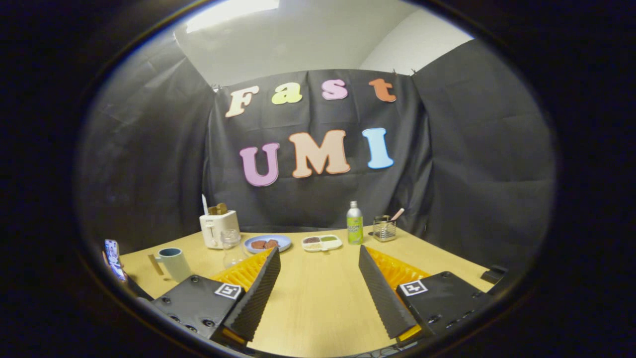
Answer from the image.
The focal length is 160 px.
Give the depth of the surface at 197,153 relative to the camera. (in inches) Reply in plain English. It's 41.6 in away.
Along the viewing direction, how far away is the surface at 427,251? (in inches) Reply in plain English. The surface at 427,251 sits about 17.2 in away.
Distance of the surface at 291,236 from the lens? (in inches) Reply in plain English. 29.9 in, roughly.
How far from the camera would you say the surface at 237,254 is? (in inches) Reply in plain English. Depth: 10.2 in.
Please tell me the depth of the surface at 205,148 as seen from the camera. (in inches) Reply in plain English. Its depth is about 45.2 in.
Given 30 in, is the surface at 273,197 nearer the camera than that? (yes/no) no
